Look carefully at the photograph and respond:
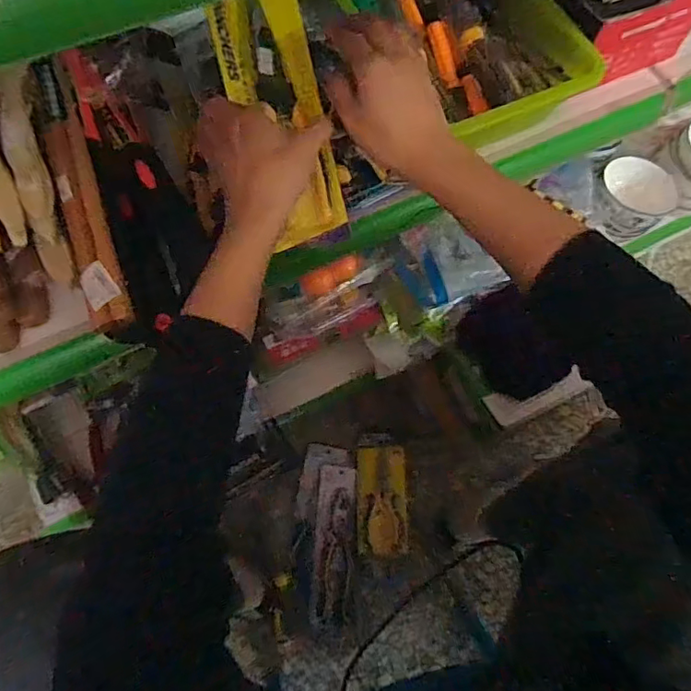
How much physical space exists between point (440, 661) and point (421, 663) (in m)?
0.029

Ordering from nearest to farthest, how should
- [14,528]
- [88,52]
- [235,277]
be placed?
[235,277] → [88,52] → [14,528]

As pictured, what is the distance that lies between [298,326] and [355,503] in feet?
1.101

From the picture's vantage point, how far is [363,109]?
40.7 centimetres

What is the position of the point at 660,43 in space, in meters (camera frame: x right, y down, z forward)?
(0.331, -0.318, 0.565)

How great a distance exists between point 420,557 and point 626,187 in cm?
65.7

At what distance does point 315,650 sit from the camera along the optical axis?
0.793m

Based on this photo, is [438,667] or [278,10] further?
[438,667]

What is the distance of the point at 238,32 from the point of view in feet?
1.424

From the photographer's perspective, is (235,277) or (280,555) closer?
(235,277)

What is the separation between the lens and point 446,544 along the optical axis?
0.854 meters

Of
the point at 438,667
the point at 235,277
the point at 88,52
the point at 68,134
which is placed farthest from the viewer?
the point at 438,667

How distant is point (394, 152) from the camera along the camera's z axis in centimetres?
40.2

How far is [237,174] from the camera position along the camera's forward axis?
1.273ft

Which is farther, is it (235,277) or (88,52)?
(88,52)

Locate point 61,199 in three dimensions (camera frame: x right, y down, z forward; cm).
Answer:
(-22.2, -11.4, 42.0)

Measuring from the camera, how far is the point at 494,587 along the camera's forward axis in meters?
0.815

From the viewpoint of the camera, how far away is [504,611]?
0.803m

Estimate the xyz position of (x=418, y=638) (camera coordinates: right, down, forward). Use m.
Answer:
(0.110, 0.439, 0.811)

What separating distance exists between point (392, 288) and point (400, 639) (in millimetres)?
525

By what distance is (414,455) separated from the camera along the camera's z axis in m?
0.881

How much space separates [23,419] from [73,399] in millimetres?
62

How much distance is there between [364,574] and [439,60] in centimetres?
70.5
